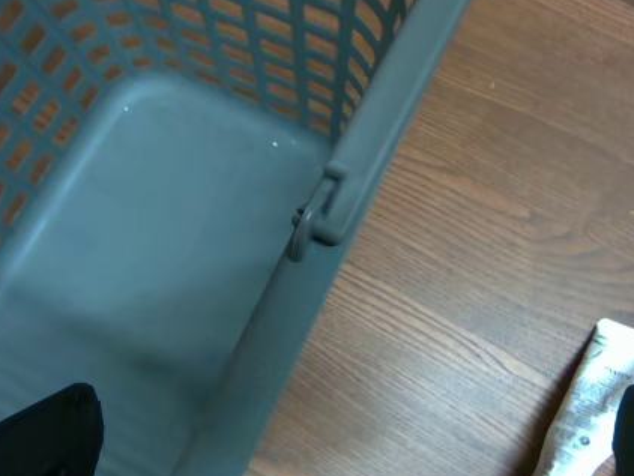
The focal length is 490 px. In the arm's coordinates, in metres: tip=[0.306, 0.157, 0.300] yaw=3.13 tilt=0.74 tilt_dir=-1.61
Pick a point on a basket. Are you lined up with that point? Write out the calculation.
Basket: pixel (137, 119)
Going straight down, the gripper lands at: (339, 392)
Error right in the image ≈ -0.179 m
Error up in the image ≈ 0.224 m
Image right, in the arm's axes = (cos(yaw), sin(yaw)) = (cos(3.13), sin(3.13)) = (-1.000, 0.012)
Image up, in the arm's axes = (-sin(yaw), cos(yaw)) = (-0.012, -1.000)
Move = error right × image right + error up × image up = -0.179 × (-1.000, 0.012) + 0.224 × (-0.012, -1.000) = (0.176, -0.226) m
Target = tip + move = (0.306, 0.157) + (0.176, -0.226) = (0.482, -0.069) m
Length of the move = √(0.176² + (-0.226)²) = 0.286 m
Lined up (within 0.02 m)? 0.286 ≥ 0.02, so no
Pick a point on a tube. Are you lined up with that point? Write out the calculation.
Tube: pixel (628, 359)
Going straight down, the gripper lands at: (339, 392)
Error right in the image ≈ 0.216 m
Error up in the image ≈ 0.026 m
Image right, in the arm's axes = (cos(yaw), sin(yaw)) = (cos(3.13), sin(3.13)) = (-1.000, 0.012)
Image up, in the arm's axes = (-sin(yaw), cos(yaw)) = (-0.012, -1.000)
Move = error right × image right + error up × image up = 0.216 × (-1.000, 0.012) + 0.026 × (-0.012, -1.000) = (-0.216, -0.023) m
Target = tip + move = (0.306, 0.157) + (-0.216, -0.023) = (0.090, 0.134) m
Length of the move = √((-0.216)² + (-0.023)²) = 0.217 m
Lined up (within 0.02 m)? 0.217 ≥ 0.02, so no
